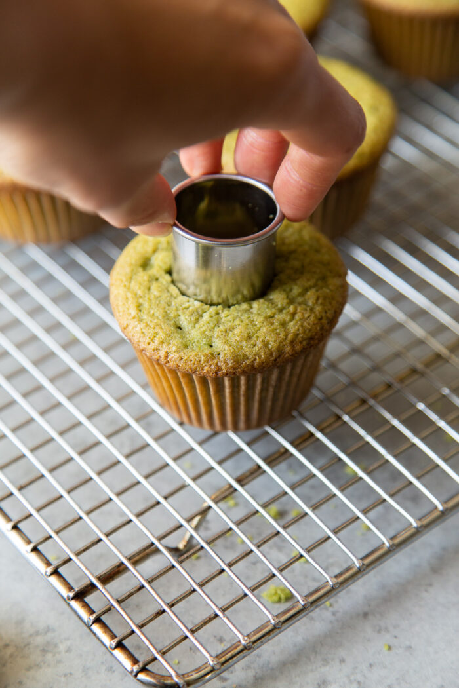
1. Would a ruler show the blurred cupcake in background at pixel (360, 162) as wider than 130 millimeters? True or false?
False
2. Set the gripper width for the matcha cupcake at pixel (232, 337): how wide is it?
Roughly 61 millimeters
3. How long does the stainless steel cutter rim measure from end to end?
Roughly 31 millimeters
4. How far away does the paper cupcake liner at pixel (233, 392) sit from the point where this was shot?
Roughly 312 millimeters
